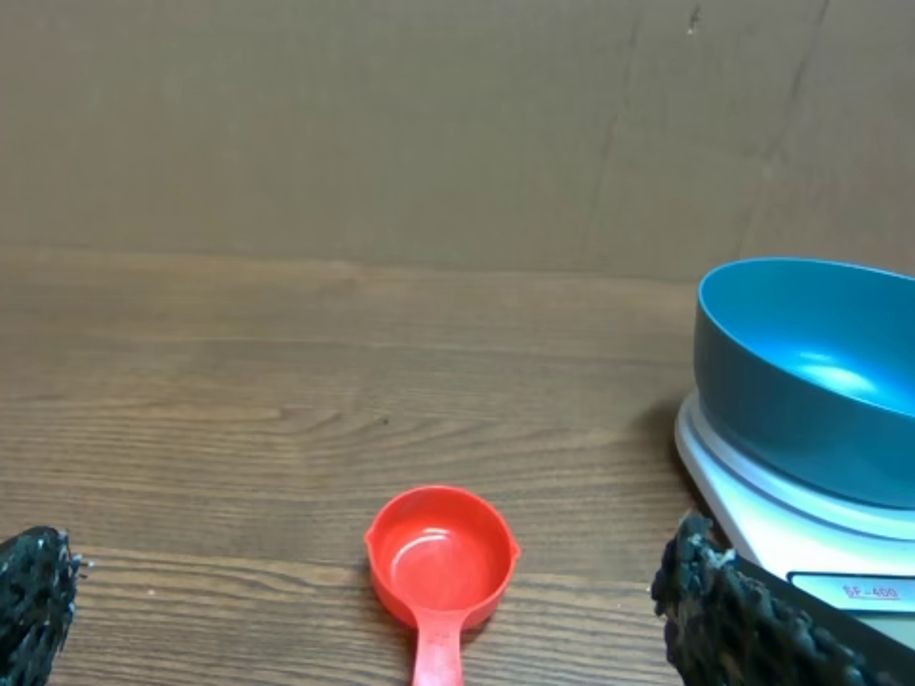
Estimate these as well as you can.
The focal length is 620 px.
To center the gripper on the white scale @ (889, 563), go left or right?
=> right
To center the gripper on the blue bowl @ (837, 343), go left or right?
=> right
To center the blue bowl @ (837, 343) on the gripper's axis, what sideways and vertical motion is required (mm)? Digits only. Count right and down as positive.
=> [283, 93]
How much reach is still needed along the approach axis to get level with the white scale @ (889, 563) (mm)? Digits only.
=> 137
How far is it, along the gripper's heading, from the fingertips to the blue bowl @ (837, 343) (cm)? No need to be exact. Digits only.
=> 27
